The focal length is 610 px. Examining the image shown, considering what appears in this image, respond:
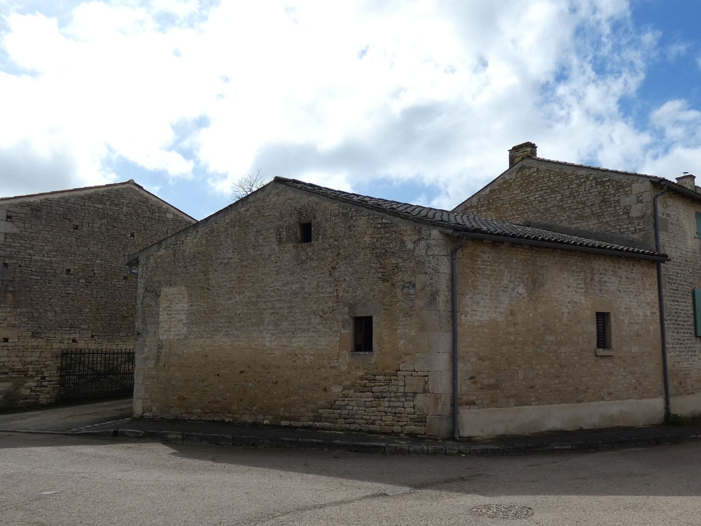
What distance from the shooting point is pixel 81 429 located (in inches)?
493

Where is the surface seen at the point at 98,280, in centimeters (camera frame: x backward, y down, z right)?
(-1842, 52, -730)

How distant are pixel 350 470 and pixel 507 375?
12.0ft

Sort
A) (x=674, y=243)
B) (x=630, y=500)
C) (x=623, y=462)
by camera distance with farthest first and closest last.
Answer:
(x=674, y=243), (x=623, y=462), (x=630, y=500)

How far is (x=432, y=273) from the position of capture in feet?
33.3

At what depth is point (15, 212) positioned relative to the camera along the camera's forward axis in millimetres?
17236

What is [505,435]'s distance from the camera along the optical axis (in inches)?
402

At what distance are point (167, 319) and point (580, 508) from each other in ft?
33.0

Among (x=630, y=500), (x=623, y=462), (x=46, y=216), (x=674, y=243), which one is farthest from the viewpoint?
(x=46, y=216)

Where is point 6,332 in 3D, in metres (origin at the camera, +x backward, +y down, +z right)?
(-16.72, 1.85, -8.97)

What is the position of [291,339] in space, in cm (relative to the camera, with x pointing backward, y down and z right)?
(-1168, 147, -111)

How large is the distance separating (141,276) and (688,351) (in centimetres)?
1268

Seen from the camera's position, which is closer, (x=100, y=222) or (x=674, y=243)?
(x=674, y=243)

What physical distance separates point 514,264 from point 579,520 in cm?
596

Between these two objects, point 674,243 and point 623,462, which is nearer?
point 623,462

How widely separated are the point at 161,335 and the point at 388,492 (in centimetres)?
824

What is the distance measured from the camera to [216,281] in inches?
512

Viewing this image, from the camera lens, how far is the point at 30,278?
17.3 metres

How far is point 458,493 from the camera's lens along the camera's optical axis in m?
6.65

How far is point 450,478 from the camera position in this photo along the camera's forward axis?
749 centimetres

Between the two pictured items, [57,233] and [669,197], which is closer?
[669,197]

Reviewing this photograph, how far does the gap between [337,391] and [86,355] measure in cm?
1013

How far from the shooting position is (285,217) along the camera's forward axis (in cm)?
1227
